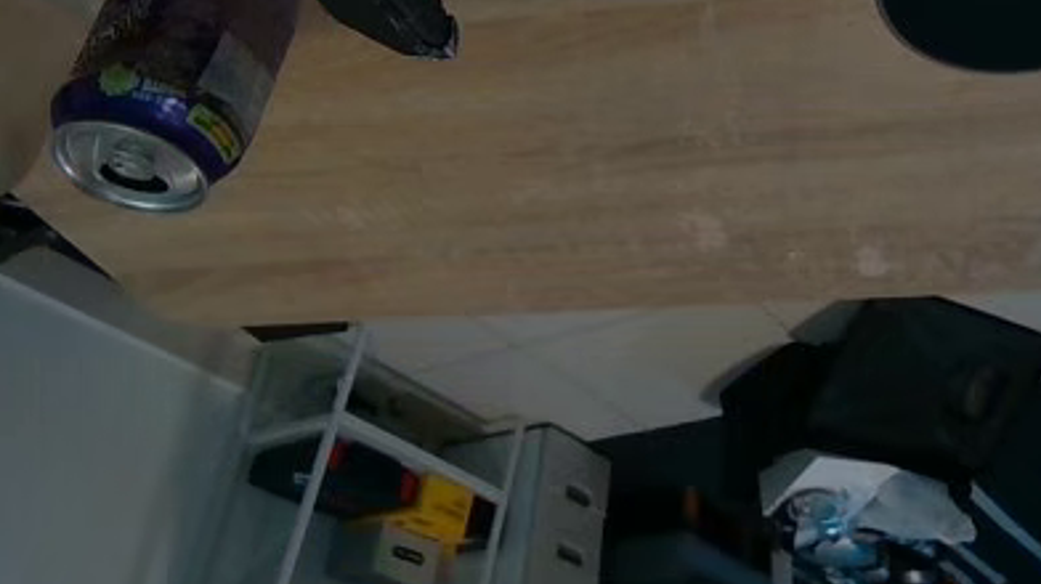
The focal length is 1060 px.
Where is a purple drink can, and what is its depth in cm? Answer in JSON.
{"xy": [160, 99], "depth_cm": 37.4}
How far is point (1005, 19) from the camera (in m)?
0.357
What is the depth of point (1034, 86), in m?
0.465
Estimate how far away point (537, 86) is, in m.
0.499
